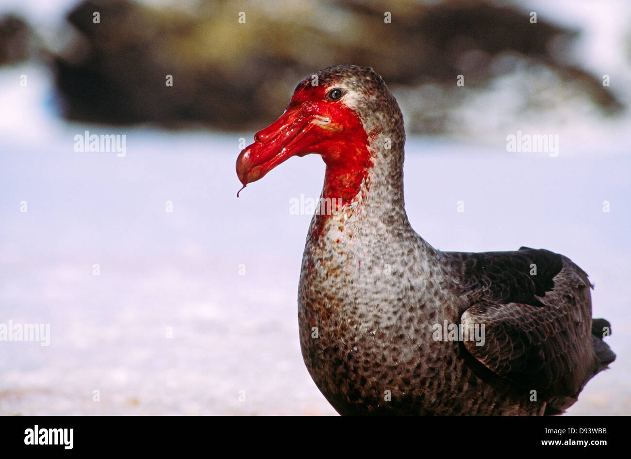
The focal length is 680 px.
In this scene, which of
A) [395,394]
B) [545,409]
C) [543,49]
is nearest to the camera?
[395,394]

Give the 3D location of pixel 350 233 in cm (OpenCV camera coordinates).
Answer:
(13, 2, 254)

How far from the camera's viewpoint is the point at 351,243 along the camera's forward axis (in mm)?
2531

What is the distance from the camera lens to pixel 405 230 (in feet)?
8.58

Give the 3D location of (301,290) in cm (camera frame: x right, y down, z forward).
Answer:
(-6, 24, 268)

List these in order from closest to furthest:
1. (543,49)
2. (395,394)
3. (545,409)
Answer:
(395,394), (545,409), (543,49)

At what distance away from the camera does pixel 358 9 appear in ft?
47.9

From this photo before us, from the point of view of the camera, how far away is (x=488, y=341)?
2533mm

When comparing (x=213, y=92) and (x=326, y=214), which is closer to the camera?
(x=326, y=214)

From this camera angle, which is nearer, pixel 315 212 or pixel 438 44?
pixel 315 212

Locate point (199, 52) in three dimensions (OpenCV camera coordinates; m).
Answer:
(-2.53, -3.87, 14.86)

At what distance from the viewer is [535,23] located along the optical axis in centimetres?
1459

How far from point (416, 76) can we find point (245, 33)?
384 cm

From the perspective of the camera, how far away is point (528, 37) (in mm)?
14648

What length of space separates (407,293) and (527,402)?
73cm

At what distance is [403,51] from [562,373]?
12.8 meters

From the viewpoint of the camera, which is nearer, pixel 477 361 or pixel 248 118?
pixel 477 361

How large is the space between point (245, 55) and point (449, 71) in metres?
4.50

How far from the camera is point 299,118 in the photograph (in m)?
2.50

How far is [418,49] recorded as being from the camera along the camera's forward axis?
14.8 m

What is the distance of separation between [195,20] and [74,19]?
254 centimetres

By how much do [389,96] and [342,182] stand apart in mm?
368

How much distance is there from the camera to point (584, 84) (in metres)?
14.5
